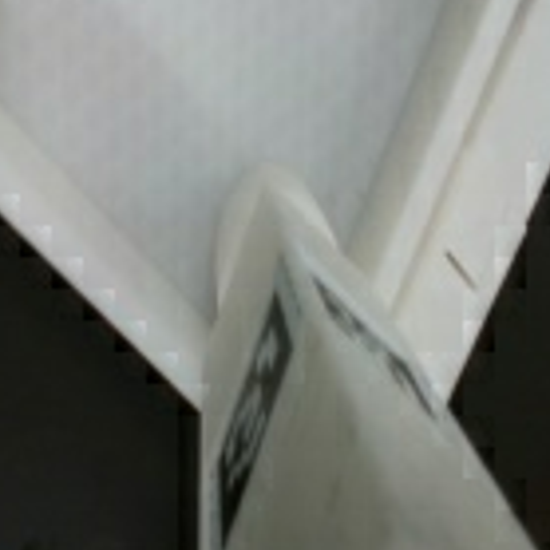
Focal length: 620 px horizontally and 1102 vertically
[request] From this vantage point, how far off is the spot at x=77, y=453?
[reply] Depth: 19.1 cm.
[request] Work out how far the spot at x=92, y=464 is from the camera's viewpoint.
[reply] I'd estimate 19.2 cm.
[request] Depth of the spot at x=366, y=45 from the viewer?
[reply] About 17.9 cm.
